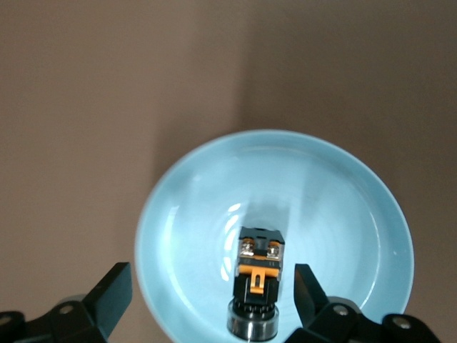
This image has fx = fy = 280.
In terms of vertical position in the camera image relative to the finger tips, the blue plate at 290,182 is further up.
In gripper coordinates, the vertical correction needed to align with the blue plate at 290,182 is 5.5 cm up.
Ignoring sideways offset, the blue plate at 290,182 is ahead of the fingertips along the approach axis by 2.6 cm.
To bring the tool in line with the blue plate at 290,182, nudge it right.
